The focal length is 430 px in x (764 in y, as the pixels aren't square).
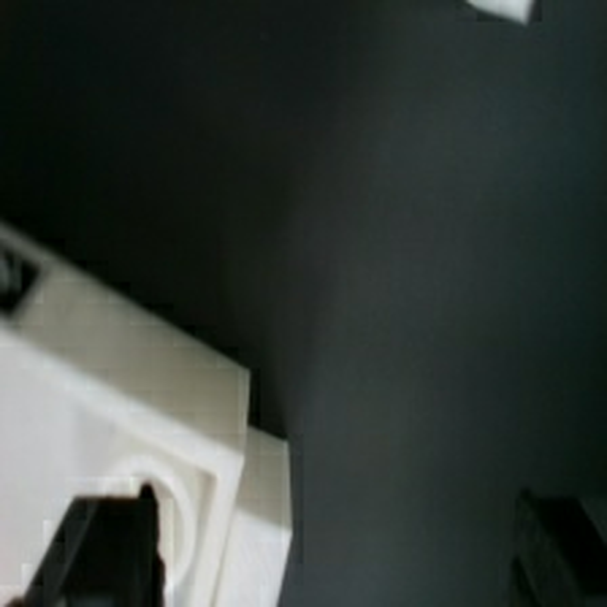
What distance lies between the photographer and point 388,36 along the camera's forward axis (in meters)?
0.141

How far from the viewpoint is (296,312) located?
0.530ft

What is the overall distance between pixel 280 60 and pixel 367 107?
31mm

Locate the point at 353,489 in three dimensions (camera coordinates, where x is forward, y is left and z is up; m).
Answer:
(0.183, -0.020, -0.046)

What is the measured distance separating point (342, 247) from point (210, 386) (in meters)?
0.055

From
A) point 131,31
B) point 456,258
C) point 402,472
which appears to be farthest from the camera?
point 402,472

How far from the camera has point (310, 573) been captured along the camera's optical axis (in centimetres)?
19.2

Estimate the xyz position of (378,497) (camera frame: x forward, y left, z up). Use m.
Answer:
(0.185, -0.030, -0.048)

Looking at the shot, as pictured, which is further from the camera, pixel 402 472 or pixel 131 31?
pixel 402 472

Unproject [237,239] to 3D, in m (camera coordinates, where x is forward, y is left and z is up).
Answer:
(0.153, 0.025, 0.012)

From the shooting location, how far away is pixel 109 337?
142 mm

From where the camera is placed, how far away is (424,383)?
173 mm

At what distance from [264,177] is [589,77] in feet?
0.378

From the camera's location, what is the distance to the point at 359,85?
0.144 meters

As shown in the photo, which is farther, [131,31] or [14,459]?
[14,459]

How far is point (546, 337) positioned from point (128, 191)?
161 millimetres

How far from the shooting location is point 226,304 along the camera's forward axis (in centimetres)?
15.9

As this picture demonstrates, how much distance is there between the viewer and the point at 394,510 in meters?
0.187

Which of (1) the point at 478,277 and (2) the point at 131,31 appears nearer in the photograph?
(2) the point at 131,31

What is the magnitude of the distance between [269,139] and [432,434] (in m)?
0.096

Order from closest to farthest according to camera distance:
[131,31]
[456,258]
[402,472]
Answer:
[131,31], [456,258], [402,472]

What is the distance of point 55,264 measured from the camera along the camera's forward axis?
0.147m

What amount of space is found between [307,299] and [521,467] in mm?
104
